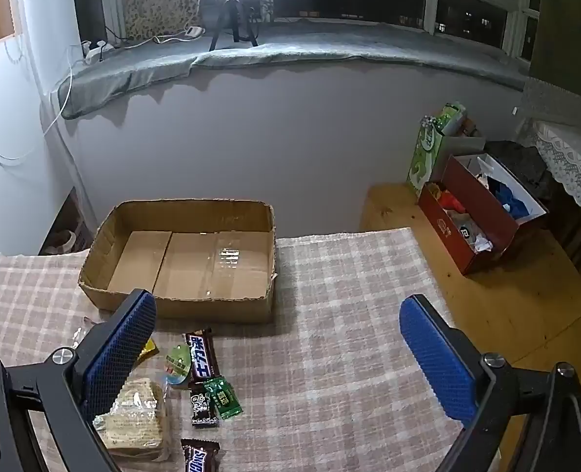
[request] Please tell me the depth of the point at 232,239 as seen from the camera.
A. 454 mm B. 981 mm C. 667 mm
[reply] A
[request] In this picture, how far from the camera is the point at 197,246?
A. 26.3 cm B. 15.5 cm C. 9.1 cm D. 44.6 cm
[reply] D
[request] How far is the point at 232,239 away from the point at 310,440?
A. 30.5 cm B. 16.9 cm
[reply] A
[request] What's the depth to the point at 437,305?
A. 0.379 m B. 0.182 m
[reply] A
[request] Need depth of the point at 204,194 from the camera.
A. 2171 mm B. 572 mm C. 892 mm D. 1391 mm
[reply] C
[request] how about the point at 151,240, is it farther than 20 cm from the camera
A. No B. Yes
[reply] B
